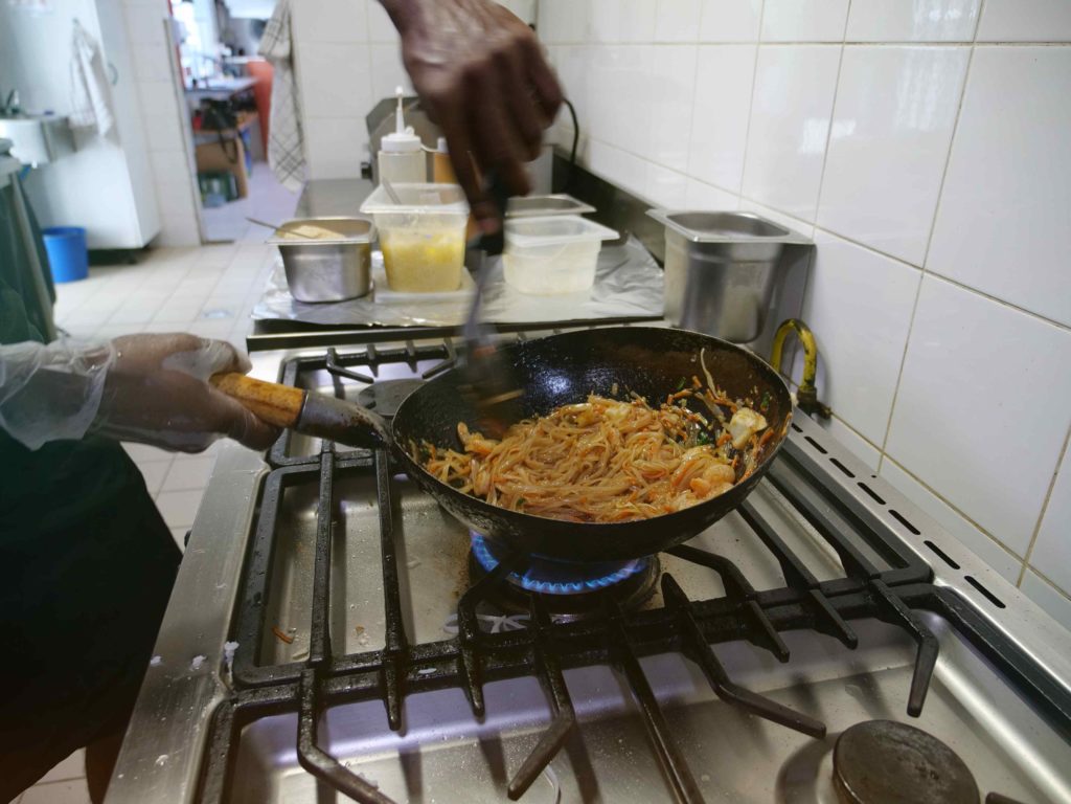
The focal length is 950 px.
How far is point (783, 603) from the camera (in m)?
0.736
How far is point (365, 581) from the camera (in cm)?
79.0
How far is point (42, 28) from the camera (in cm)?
293.7
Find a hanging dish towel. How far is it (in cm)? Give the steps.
Pixel: (89, 85)
Opposite edges: (76, 19), (101, 136)
Size in the image = sqrt((101 - 76)^2 + (136 - 19)^2) = 120 px
Physical size: about 37.0 cm
Distance from the camera = focal length * physical size / size in the image = 950 * 37.0 / 120 = 292.9 cm
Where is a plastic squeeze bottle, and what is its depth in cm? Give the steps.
Pixel: (402, 152)
Opposite edges: (397, 88), (404, 181)
Size in the image = sqrt((404 - 397)^2 + (181 - 88)^2) = 93 px
Physical size: about 15.3 cm
Distance from the camera = focal length * physical size / size in the image = 950 * 15.3 / 93 = 156.3 cm
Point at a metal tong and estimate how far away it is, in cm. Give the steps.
Pixel: (482, 342)
Opposite edges: (488, 177), (491, 437)
Size in the image = sqrt((491 - 488)^2 + (437 - 177)^2) = 260 px
Physical size: about 24.8 cm
Distance from the camera = focal length * physical size / size in the image = 950 * 24.8 / 260 = 90.6 cm
